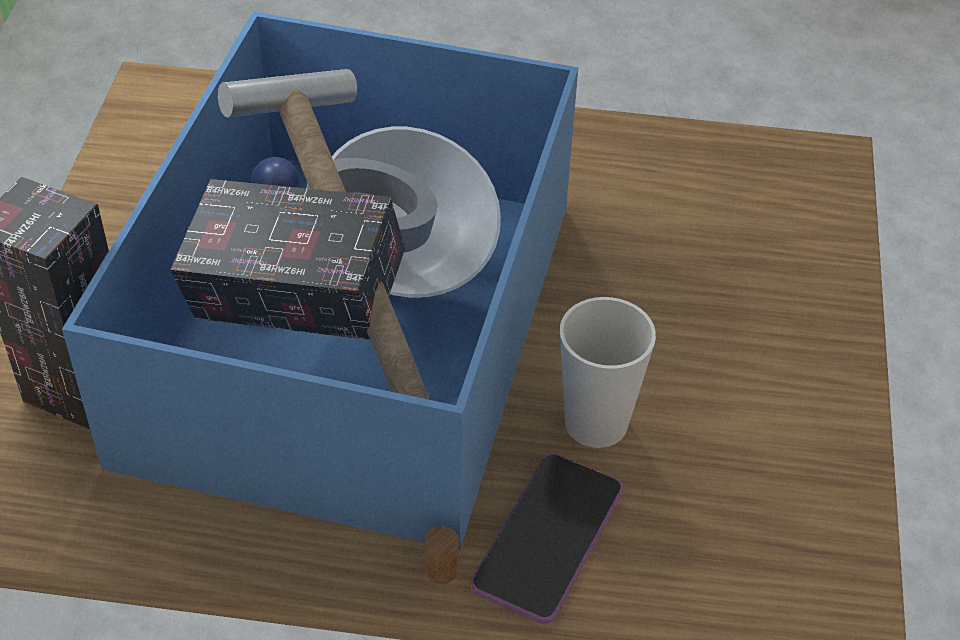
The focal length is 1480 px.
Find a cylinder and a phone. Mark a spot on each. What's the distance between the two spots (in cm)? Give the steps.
Cylinder: pixel (441, 554), depth: about 110.2 cm
Phone: pixel (547, 538), depth: about 115.1 cm
Gap in the image plane: about 8.1 cm
Depth gap = 115.1 - 110.2 = 4.9 cm
Distance = sqrt(gap in the image plane^2 + depth gap^2) = sqrt(8.1^2 + 4.9^2) = 9.5 cm
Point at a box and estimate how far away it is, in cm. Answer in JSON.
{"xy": [45, 288], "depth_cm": 110.1}
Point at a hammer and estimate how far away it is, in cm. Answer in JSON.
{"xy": [325, 177], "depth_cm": 113.8}
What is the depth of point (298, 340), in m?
1.291
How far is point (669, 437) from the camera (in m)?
1.231
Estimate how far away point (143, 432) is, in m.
1.143
